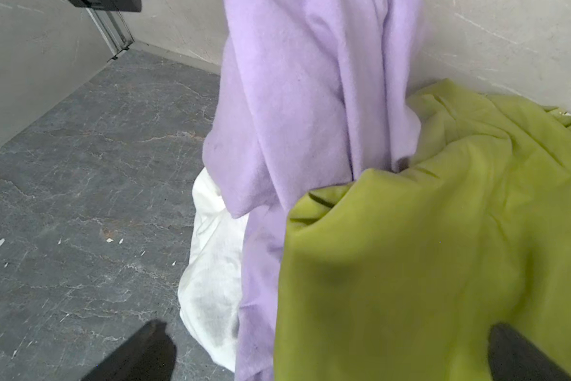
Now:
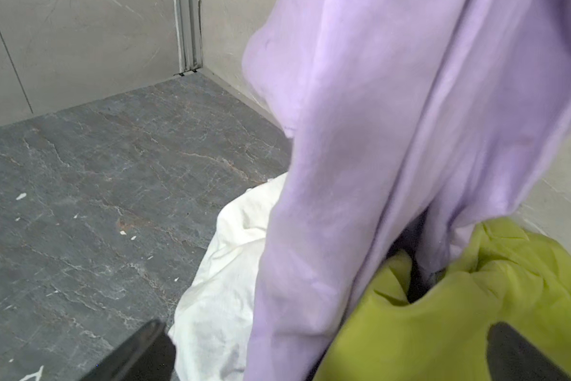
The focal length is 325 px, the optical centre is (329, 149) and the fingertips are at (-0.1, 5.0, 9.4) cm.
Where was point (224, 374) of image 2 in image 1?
[235, 331]
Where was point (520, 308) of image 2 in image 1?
[486, 179]
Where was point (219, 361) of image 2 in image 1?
[228, 322]
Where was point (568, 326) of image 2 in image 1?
[544, 176]
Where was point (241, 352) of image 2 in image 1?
[240, 305]
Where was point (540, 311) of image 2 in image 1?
[515, 172]
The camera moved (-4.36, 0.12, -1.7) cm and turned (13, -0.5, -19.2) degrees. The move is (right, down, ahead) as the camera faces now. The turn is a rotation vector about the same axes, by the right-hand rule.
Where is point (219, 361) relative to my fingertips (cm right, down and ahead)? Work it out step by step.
In image 1: (228, 322)
Lens distortion: small, but non-square pixels can throw off triangulation
Depth by eye ≈ 24.3 cm
Right of the camera ≈ -8.2 cm
Down from the camera ≈ 14.8 cm
From the fingertips = (right, down, depth) - fingertips = (-8.2, 14.8, 24.3) - (-0.1, 5.0, 9.4) = (-8.1, 9.8, 14.9) cm
Would closing now pinch that exact spot? no
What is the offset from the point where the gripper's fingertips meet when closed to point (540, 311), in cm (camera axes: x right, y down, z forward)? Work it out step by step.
In image 1: (515, 172)
Lens distortion: small
Without the rotation = (515, 172) rotated by (-13, 0.5, 19.2) degrees = (499, 314)
Shift in x = 499 - 540 = -41 px
Pixels from centre = 499 - 329 = 170 px
Depth = (focal length · move right - pixels from centre · move ahead) / shift = (325 · (-4.36) - 170 · (-1.7)) / (-41) = (-1417 - (-289)) / (-41) = -1128 / (-41) = 27.5 cm
Right of the camera ≈ 17.9 cm
Down from the camera ≈ 12.9 cm
From the fingertips = (right, down, depth) - fingertips = (17.9, 12.9, 27.5) - (-0.1, 5.0, 9.4) = (18.0, 7.9, 18.1) cm
Would closing now pinch that exact spot? no
